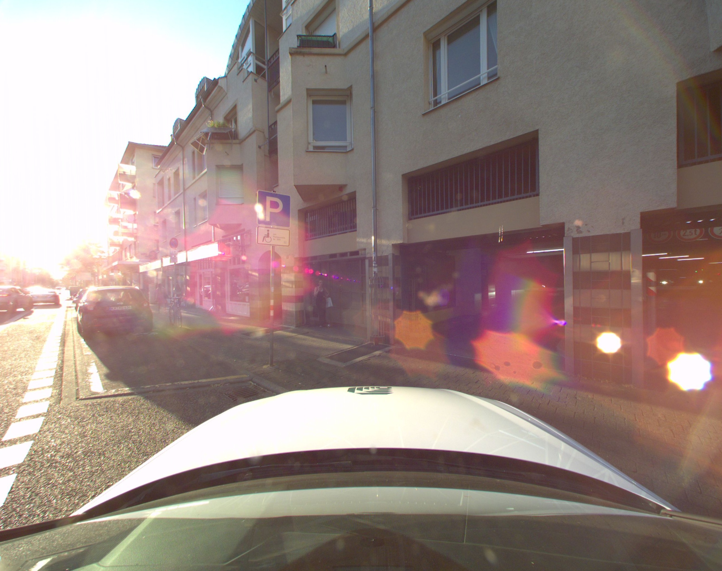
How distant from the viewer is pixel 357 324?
9.13 metres

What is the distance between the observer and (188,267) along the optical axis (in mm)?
16639

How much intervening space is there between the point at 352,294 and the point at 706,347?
8.11 metres

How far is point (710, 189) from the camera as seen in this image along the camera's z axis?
326cm

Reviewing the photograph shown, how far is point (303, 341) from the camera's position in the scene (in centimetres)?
699

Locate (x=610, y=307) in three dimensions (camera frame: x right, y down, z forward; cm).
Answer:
(340, 33, 375)

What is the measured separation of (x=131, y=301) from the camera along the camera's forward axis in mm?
8680

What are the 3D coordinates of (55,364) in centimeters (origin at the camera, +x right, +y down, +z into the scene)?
(-631, 161, 549)

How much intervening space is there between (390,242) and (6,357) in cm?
892

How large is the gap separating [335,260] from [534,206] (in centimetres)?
647

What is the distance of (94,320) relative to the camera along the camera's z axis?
7922 millimetres

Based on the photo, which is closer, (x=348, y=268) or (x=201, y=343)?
(x=201, y=343)

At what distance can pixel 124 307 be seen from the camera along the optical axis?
28.0 feet

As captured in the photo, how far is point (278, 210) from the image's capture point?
4947mm

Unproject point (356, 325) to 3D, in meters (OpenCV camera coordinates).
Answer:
(-0.33, 1.35, 8.93)

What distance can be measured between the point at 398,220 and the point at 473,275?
5.02 m

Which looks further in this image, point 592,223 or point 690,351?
point 690,351

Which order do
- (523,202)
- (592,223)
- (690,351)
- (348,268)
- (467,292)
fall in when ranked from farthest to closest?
(467,292), (348,268), (690,351), (523,202), (592,223)

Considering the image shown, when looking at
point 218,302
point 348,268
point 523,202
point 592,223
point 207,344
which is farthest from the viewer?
point 218,302

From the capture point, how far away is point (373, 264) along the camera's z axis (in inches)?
251

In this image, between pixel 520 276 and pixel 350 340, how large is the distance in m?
10.6

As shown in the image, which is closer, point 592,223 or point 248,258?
point 592,223

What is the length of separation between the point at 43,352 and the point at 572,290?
1131 cm
